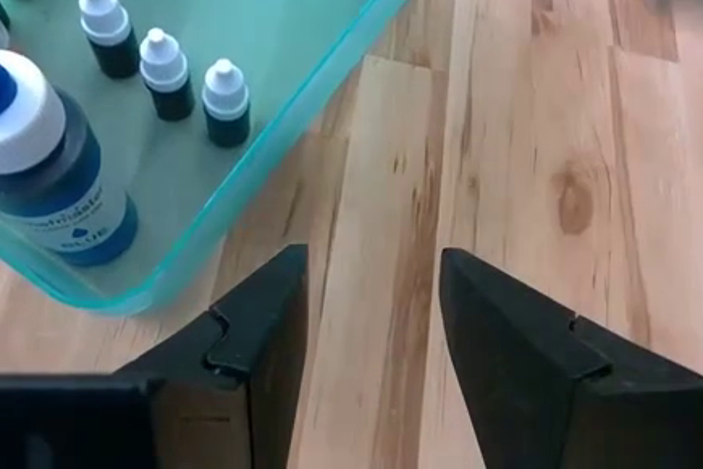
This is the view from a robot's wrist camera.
**Question:** If the gripper swept sideways toward the blue-capped bottle near (12, 130), which of its sides, right or left, would the gripper reach last, as seen from the camera?
**Answer:** Left

**Question:** Of the right or left border of the picture, which does the blue-capped bottle near (12, 130) sit nearer to?
**Answer:** Left

**Question:** Suppose someone stood far beyond both objects, looking straight back toward the camera. Which would be nearer to them, the blue-capped bottle near (12, 130) or the small bottle near (109, 29)?
**Answer:** The small bottle

**Question:** Where would you grab the small bottle near (109, 29), its left or right side, to pull it in toward the middle of the image?
**Answer:** Right

**Question:** In pixel coordinates where y counts downward from the top row, which of the blue-capped bottle near (12, 130) or the small bottle near (109, 29) has the smaller y value?
**Answer:** The small bottle

